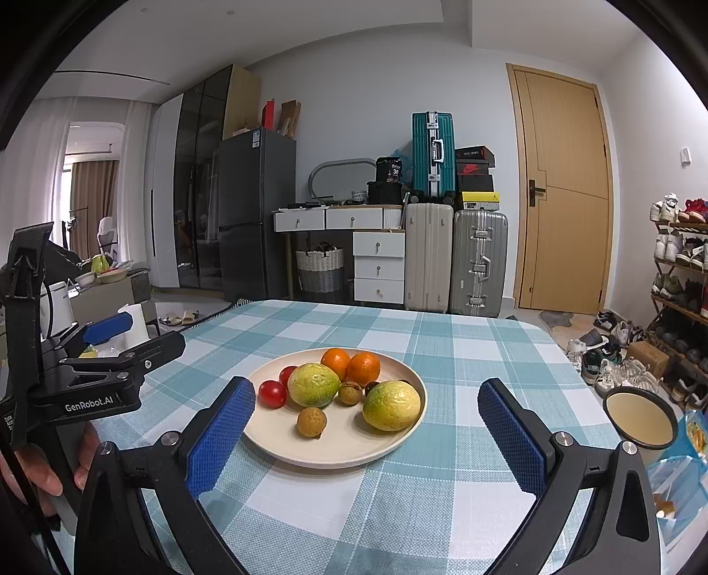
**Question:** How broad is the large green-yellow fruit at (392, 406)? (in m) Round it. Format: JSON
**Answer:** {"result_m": 0.05}

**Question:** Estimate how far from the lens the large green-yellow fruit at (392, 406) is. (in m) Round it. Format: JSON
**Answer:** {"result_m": 0.23}

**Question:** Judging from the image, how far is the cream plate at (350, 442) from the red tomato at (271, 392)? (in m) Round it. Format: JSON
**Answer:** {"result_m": 0.10}

